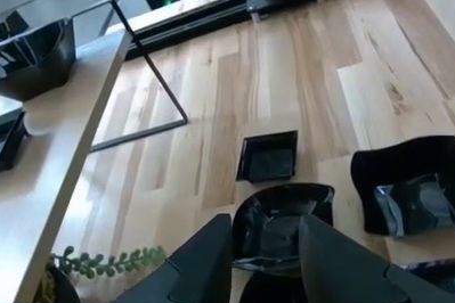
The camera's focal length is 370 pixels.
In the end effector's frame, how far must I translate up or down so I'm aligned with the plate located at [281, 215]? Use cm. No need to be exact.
10 centimeters down
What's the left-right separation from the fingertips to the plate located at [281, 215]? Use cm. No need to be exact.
3 centimeters right
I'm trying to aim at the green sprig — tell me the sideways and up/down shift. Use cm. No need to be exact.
16 centimeters left, 18 centimeters down
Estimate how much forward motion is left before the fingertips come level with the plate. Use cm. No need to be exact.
22 centimeters
